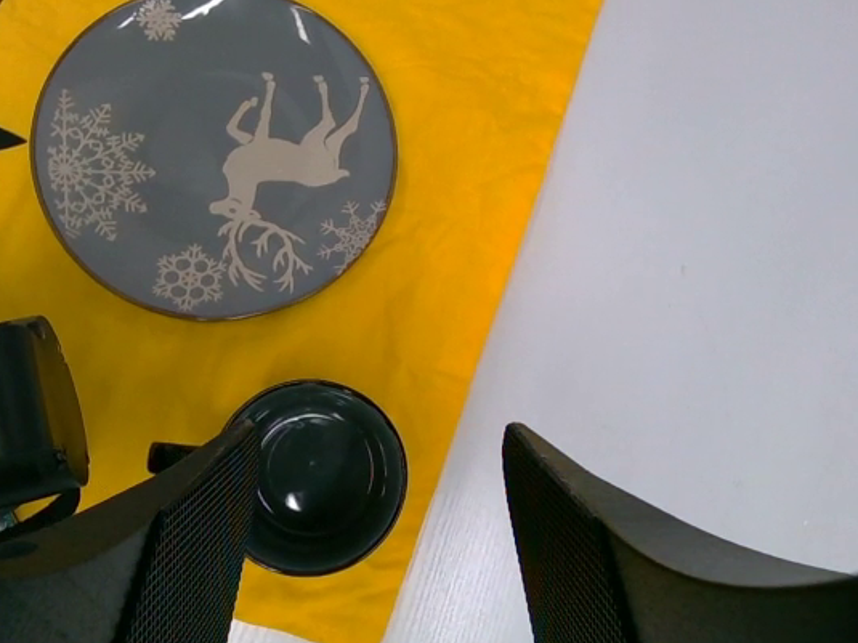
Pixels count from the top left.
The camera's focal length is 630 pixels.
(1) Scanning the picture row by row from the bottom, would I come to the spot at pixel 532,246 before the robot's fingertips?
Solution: No
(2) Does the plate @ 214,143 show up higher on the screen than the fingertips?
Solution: Yes
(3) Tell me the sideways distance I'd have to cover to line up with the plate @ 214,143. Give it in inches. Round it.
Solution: Left: 4 inches
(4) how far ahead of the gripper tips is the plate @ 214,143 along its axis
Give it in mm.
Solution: 267 millimetres
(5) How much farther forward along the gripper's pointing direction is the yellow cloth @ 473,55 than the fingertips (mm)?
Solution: 342 millimetres
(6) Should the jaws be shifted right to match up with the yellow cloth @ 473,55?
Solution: Yes
